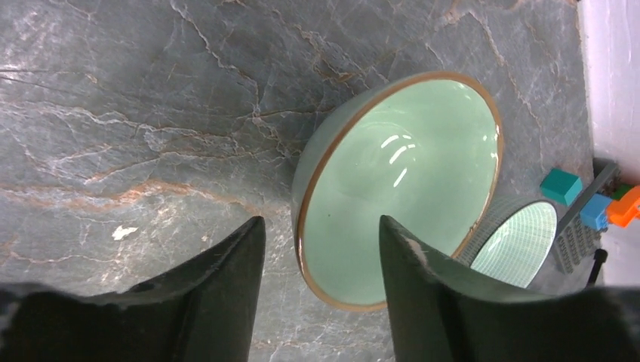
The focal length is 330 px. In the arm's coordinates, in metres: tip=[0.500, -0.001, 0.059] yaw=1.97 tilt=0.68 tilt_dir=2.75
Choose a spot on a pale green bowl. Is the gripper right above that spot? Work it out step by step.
Pale green bowl: at (401, 157)
Going straight down, the gripper lands at: (280, 186)
Gap right in the image ≈ 0.071 m
Gap up in the image ≈ 0.010 m
Image right, in the arm's axes = (cos(yaw), sin(yaw)) = (cos(1.97), sin(1.97)) = (-0.389, 0.921)
Image up, in the arm's axes = (-sin(yaw), cos(yaw)) = (-0.921, -0.389)
Move = gap right × image right + gap up × image up = 0.071 × (-0.389, 0.921) + 0.010 × (-0.921, -0.389) = (-0.037, 0.062) m
Target = tip + move = (0.500, -0.001) + (-0.037, 0.062) = (0.463, 0.061) m
Length of the move = √((-0.037)² + 0.062²) = 0.072 m
Lined up (within 0.02 m)? 0.072 ≥ 0.02, so no
